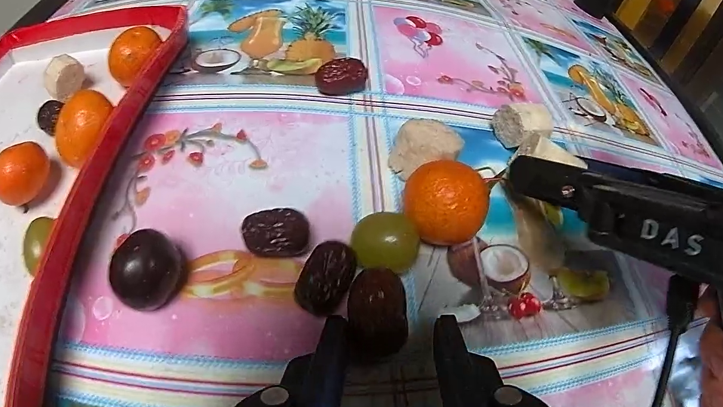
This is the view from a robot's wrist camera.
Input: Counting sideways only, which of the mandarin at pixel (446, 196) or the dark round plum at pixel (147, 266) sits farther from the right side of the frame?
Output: the dark round plum
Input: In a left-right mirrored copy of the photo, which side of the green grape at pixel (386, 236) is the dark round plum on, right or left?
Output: right
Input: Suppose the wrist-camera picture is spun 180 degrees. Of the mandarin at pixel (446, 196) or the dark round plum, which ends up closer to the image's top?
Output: the dark round plum
